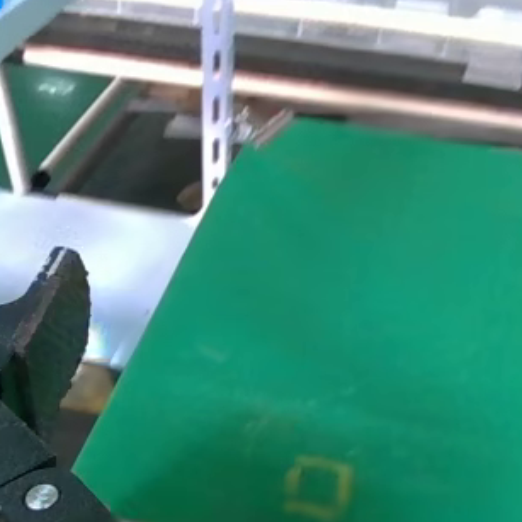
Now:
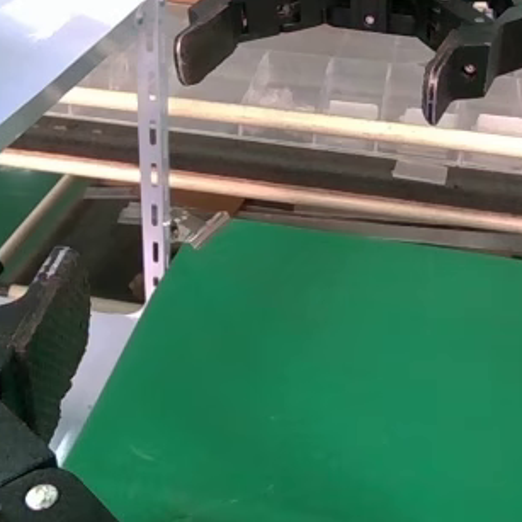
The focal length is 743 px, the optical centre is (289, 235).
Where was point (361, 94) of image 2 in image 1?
out of view
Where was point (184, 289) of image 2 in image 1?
[246, 191]
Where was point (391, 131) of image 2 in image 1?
[463, 32]
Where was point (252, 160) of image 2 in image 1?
[313, 61]
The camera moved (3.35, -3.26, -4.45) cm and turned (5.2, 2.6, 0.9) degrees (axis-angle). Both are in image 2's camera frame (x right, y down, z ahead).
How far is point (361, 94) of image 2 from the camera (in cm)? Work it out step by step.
Match in image 1: out of view, so can't triangulate
Depth ≈ 105.5 cm
